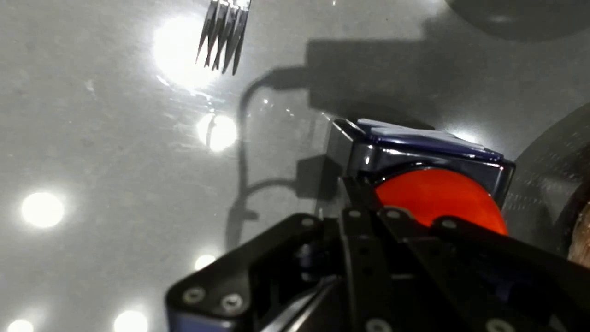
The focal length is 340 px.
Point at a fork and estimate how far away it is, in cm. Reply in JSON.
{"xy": [224, 34], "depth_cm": 23.2}
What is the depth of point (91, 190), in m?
0.256
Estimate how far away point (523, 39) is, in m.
0.244
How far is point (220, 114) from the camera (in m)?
0.247
